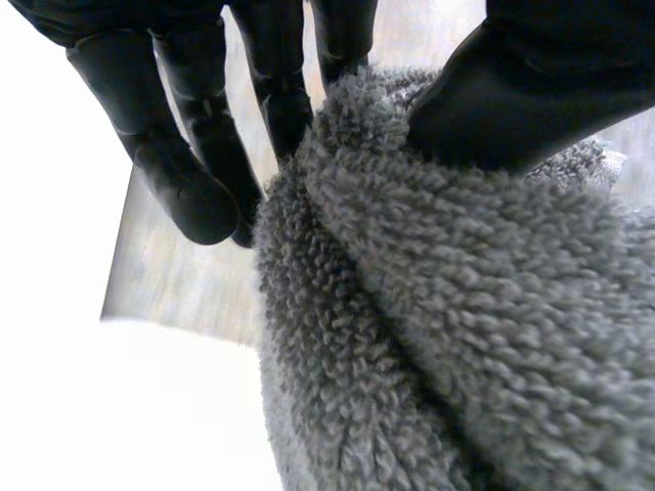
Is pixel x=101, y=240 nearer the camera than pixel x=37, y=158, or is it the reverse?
pixel x=37, y=158
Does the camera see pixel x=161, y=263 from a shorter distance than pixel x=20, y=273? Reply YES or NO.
NO
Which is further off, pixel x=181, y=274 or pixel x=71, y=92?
pixel x=181, y=274
